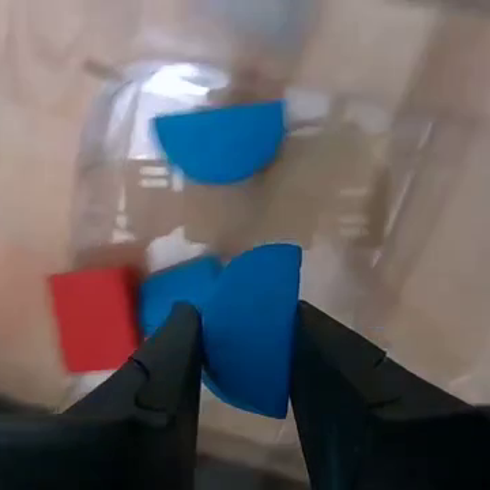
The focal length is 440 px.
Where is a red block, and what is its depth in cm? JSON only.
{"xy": [93, 293], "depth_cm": 15.2}
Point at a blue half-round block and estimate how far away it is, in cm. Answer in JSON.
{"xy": [219, 142], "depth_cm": 14.6}
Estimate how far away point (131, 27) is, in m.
0.15
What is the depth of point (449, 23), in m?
0.14
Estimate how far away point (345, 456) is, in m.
0.06
